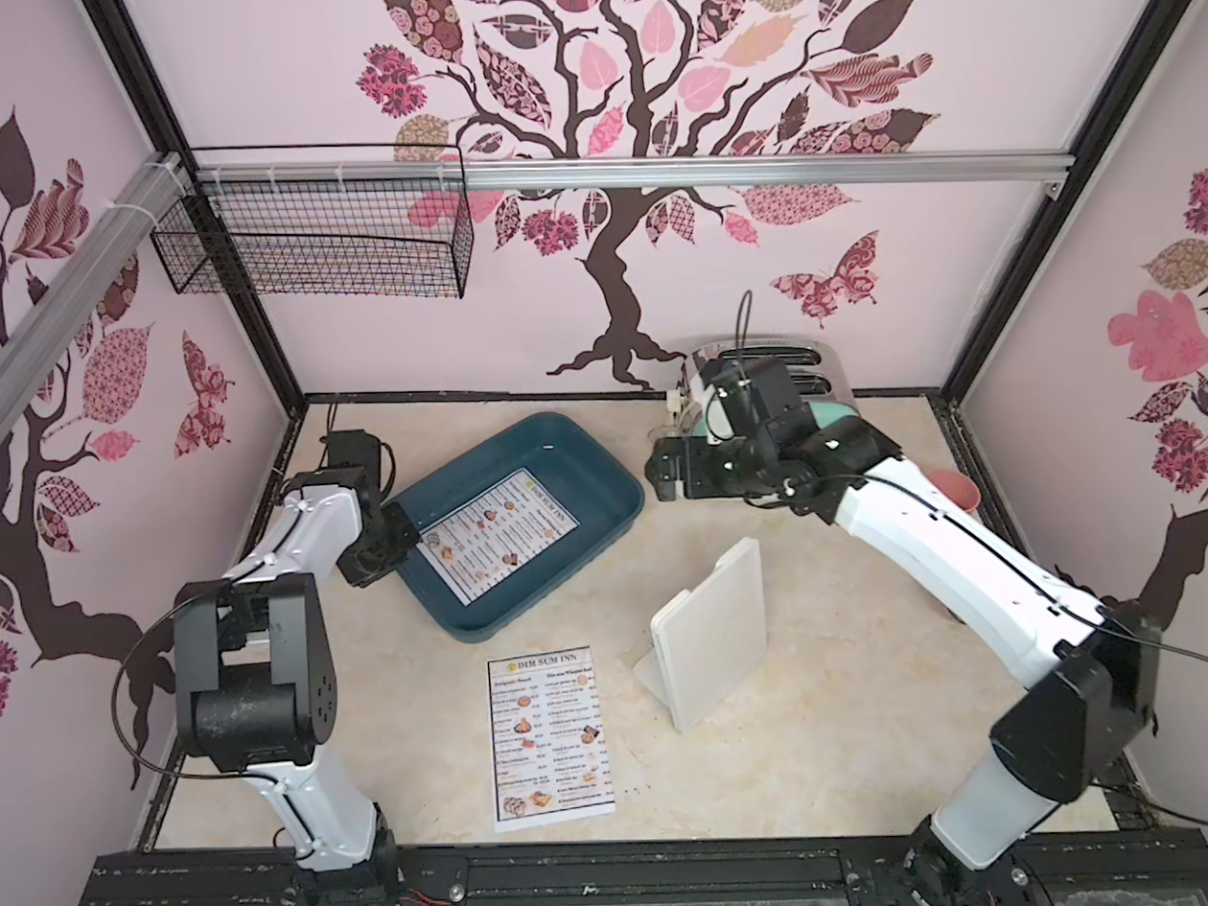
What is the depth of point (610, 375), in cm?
124.4
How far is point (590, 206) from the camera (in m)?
1.010
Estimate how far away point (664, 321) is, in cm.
118.6
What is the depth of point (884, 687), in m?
0.910
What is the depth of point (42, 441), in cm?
71.0
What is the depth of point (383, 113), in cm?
89.7
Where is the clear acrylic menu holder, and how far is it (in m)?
(708, 639), 0.766 m
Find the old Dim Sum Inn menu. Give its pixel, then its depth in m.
(547, 729), 0.871 m
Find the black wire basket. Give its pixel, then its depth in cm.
(309, 221), 96.7 cm
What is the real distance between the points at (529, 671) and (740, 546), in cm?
33.3
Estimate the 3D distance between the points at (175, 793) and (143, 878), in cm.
8.6
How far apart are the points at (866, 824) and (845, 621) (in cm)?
25.7
